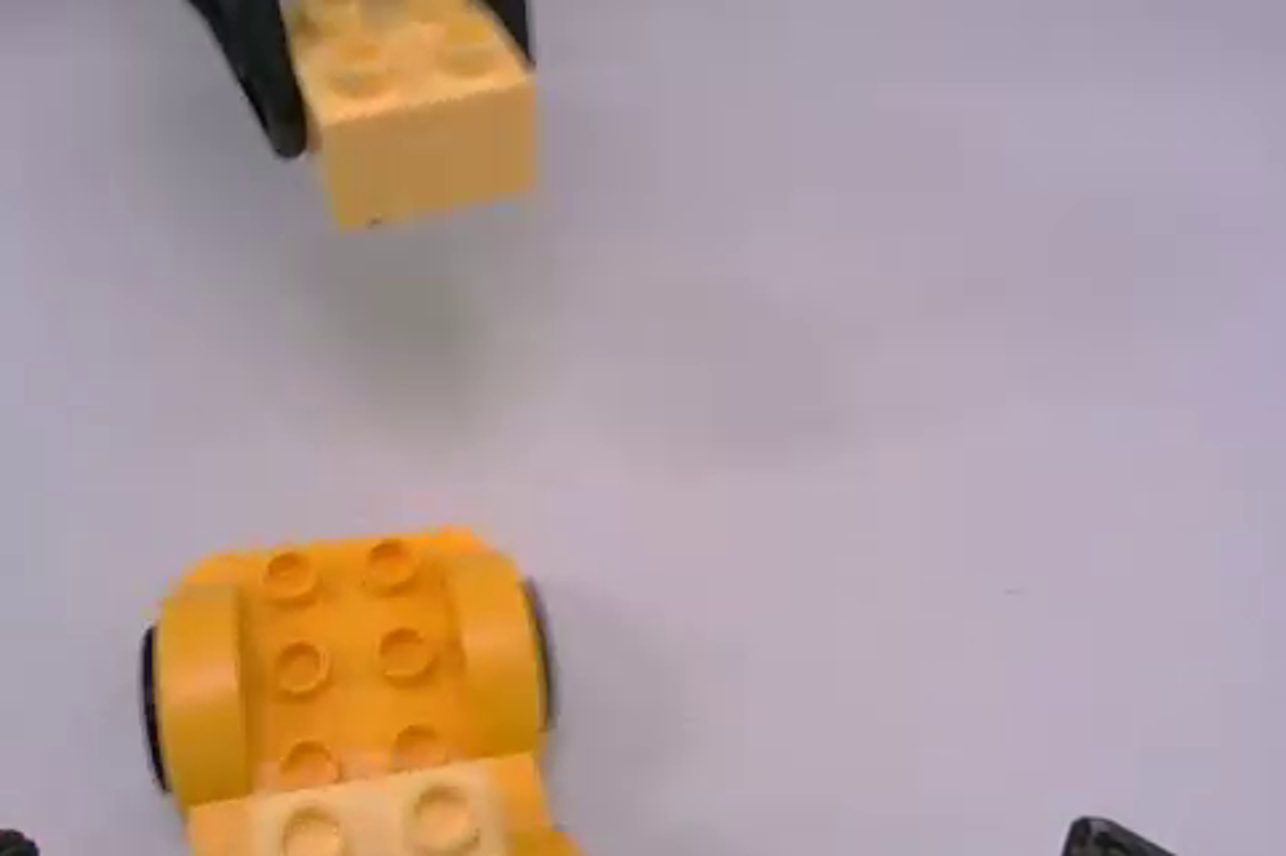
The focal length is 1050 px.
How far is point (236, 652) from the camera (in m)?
0.150
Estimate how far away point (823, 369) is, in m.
0.236
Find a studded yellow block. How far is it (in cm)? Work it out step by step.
Location: (414, 78)
Opposite edges: (307, 114), (527, 70)
Size in pixels = √((527 − 307)² + (114 − 70)²) = 224 px
True size ≈ 3.1 cm
Depth = focal length × true size / size in pixels = 1050 × 3.1 / 224 = 14.5 cm
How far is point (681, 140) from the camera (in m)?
0.276
